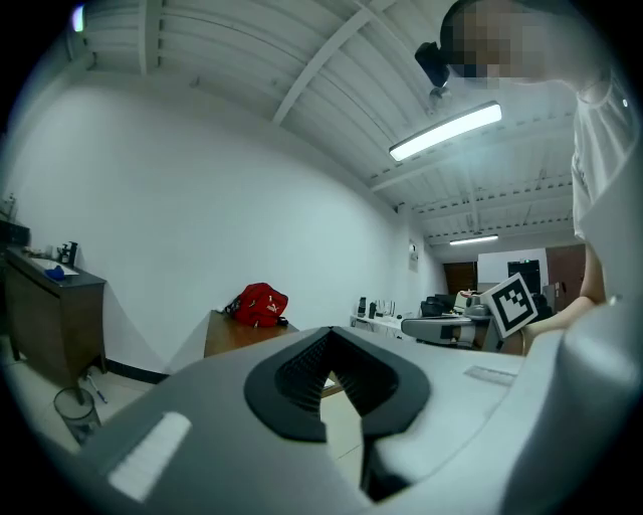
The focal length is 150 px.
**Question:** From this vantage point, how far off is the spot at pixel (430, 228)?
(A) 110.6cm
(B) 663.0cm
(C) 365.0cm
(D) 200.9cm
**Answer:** C

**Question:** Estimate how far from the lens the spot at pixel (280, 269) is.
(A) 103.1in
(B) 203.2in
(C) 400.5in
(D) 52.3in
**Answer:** D

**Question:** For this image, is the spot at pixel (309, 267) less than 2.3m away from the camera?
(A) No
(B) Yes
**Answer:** B

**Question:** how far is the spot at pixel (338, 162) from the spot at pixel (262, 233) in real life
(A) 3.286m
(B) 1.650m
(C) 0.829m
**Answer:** B

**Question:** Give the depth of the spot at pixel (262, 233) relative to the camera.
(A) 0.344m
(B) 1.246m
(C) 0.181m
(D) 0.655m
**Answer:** B

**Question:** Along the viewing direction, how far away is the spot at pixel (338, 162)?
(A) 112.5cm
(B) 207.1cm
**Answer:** B

